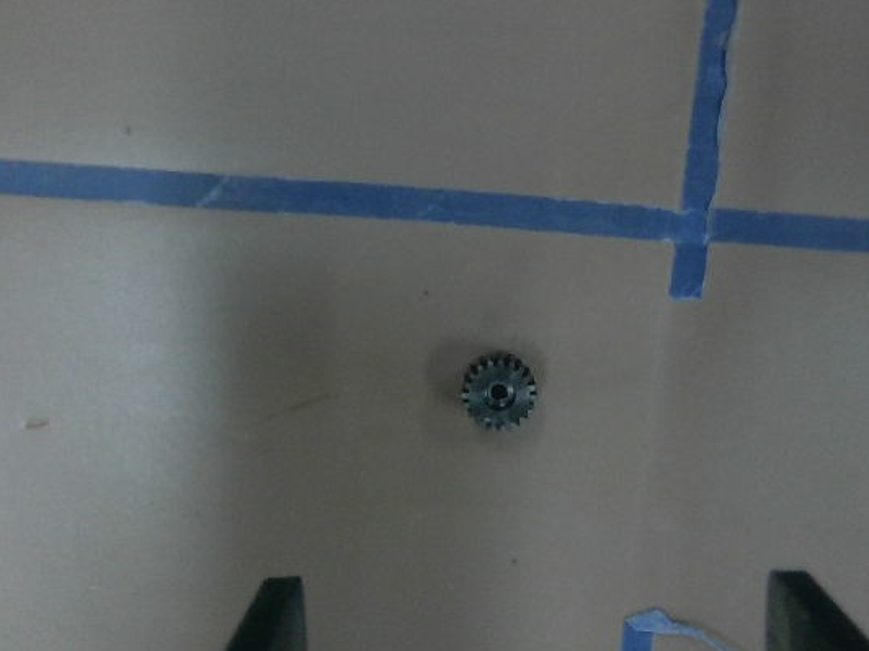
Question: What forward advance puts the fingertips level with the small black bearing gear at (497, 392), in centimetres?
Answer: 7

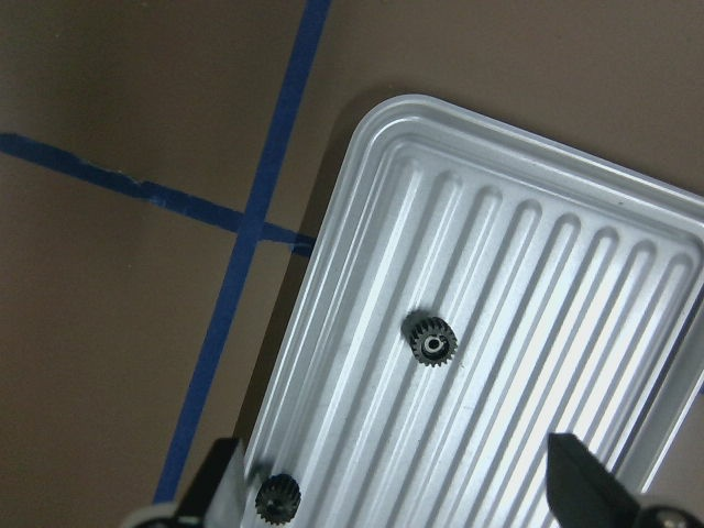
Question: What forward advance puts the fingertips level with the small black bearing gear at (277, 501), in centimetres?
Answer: 9

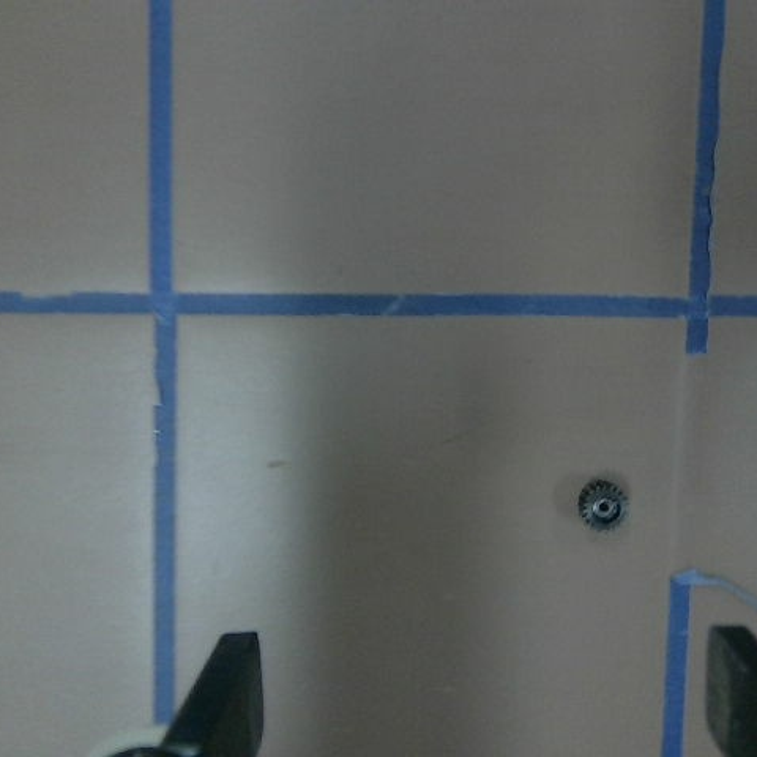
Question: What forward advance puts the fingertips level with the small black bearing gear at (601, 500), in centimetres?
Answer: 19

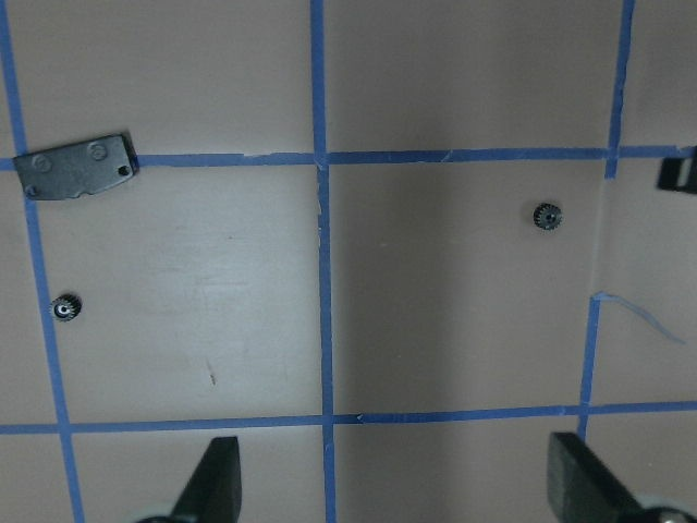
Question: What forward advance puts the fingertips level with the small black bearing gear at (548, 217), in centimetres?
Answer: 27

